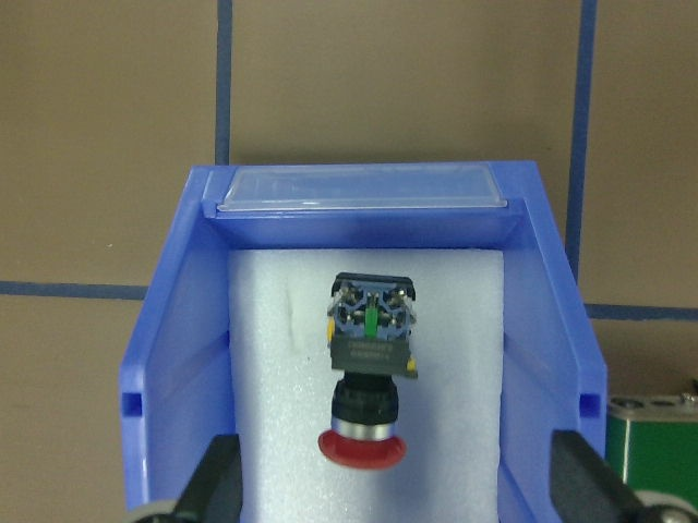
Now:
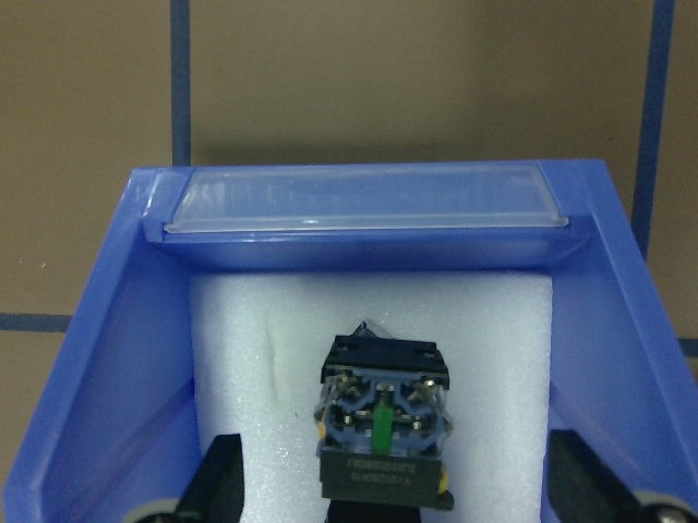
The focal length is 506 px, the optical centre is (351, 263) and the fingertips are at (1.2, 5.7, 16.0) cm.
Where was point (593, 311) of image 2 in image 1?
[527, 271]
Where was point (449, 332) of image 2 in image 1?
[426, 293]
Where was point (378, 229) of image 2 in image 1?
[372, 208]
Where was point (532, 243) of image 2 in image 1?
[483, 221]
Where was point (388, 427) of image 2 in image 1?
[374, 321]
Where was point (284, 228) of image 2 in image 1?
[303, 208]
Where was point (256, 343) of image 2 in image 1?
[279, 302]
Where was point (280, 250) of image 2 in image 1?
[300, 225]
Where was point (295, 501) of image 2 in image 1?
[306, 430]
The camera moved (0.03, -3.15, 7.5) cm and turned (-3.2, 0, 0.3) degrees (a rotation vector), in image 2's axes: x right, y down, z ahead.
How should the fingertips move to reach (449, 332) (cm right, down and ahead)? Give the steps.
In image 1: (426, 293)
Lens distortion: small
Corrected for the turn = (426, 293) rotated by (3.2, 0, -0.3) degrees = (426, 264)
Disparity in y = 264 - 332 = -68 px
Pixels from centre = 264 - 263 = 1 px
Depth = (focal length * move down - pixels from centre * move ahead) / disparity = (506 * (-3.15) - 1 * 7.5) / (-68) = (-1593.9 - 7.5) / (-68) = -1601.4 / (-68) = 23.6 cm
Right of the camera = (x - centre x) * depth / focal length = (449 - 351) * 23.6 / 506 = 4.6 cm
Down from the camera = (y - centre y) * depth / focal length = (332 - 263) * 23.6 / 506 = 3.2 cm
Offset = (right, down, depth) - fingertips = (4.6, 3.2, 23.6) - (1.2, 5.7, 16.0) = (3.4, -2.5, 7.6) cm
Between the fingers? no
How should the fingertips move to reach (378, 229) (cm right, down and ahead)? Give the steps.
In image 1: (372, 208)
Lens distortion: small
Corrected for the turn = (372, 208) rotated by (3.2, 0, -0.3) degrees = (372, 179)
Disparity in y = 179 - 229 = -50 px
Pixels from centre = 179 - 263 = -84 px
Depth = (focal length * move down - pixels from centre * move ahead) / disparity = (506 * (-3.15) - (-84) * 7.5) / (-50) = (-1593.9 - (-630)) / (-50) = -963.9 / (-50) = 19.3 cm
Right of the camera = (x - centre x) * depth / focal length = (378 - 351) * 19.3 / 506 = 1.0 cm
Down from the camera = (y - centre y) * depth / focal length = (229 - 263) * 19.3 / 506 = -1.3 cm
Offset = (right, down, depth) - fingertips = (1.0, -1.3, 19.3) - (1.2, 5.7, 16.0) = (-0.2, -7.0, 3.3) cm
Between the fingers? no
